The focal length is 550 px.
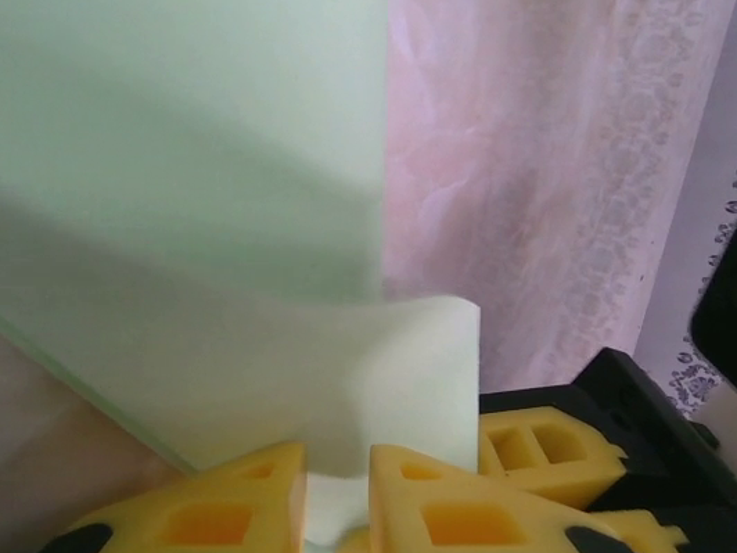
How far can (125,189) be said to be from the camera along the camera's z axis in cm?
6.3

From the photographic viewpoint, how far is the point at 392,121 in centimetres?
10.4

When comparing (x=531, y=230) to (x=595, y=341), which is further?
(x=595, y=341)

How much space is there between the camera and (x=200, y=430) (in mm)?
81

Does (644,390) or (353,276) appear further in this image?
(644,390)

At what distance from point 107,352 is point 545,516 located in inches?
2.29

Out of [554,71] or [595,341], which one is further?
[595,341]

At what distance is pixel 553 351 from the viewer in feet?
0.89

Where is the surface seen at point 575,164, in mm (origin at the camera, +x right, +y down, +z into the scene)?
(79, -43, 214)

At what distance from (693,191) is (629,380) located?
54.9 centimetres

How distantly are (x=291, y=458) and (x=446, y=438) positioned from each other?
0.04m

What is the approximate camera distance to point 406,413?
0.11 metres

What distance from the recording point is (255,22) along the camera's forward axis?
0.234 feet

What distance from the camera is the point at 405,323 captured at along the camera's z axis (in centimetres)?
10.7

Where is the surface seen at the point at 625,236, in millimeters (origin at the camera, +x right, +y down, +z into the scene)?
(160, -25, 350)

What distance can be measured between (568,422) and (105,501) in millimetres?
93

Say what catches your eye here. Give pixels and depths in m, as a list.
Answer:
- paper (151, 142): 0.064 m

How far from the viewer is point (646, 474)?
0.11 meters
